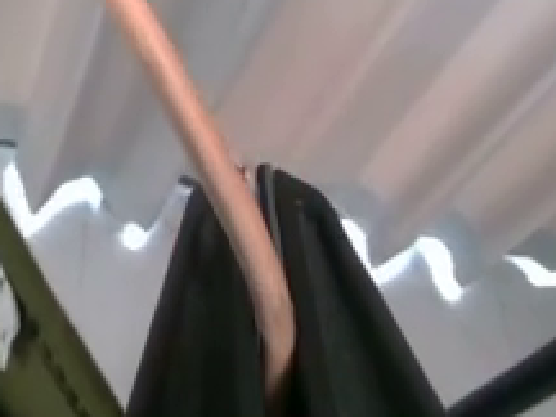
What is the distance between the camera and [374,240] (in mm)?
1518

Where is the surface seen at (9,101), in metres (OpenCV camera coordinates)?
(-0.407, -0.162, 1.224)

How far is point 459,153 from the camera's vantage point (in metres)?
1.33

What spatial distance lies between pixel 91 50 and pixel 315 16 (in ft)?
0.96

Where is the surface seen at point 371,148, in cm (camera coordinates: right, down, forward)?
(14.1, -9.5, 132.8)

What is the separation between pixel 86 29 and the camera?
1039 mm

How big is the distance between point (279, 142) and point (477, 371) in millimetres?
558

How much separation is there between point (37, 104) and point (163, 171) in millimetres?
211

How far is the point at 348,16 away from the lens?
1101mm

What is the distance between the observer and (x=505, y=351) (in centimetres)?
156.5

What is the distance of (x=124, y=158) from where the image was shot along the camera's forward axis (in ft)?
4.14

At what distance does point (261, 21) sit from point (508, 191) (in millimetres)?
577

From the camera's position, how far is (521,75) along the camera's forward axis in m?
1.20

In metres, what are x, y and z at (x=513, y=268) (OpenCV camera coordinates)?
(0.453, 0.118, 1.690)

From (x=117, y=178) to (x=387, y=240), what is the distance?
1.649 ft

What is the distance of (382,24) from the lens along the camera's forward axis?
1114 millimetres

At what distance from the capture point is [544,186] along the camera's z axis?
140.4 cm
